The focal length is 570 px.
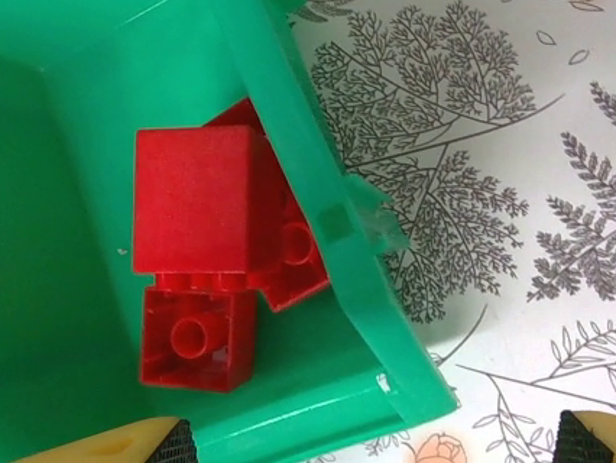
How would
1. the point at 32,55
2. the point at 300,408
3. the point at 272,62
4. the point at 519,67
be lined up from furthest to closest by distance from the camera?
the point at 32,55
the point at 519,67
the point at 300,408
the point at 272,62

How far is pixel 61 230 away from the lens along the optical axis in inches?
8.26

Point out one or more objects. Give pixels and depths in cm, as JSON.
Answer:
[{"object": "green bin", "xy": [5, 96], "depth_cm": 21.1}]

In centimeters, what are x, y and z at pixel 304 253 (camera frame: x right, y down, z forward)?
(-0.1, 0.7, 17.7)

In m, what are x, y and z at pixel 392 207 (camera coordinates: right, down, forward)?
(0.029, -0.008, 0.191)

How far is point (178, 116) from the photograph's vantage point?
21.5 centimetres

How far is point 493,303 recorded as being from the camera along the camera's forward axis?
180 mm

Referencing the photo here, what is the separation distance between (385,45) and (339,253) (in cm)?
10.4

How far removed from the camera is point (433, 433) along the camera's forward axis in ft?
0.610

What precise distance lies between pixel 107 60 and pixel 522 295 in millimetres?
176

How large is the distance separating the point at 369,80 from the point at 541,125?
0.060 meters

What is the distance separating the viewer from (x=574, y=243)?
172 mm

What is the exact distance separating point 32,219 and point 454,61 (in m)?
0.151

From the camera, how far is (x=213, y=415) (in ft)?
0.557

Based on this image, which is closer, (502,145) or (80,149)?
(502,145)

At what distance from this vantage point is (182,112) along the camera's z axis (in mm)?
214

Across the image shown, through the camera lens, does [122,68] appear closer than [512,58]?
No

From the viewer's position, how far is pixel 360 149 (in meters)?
0.195
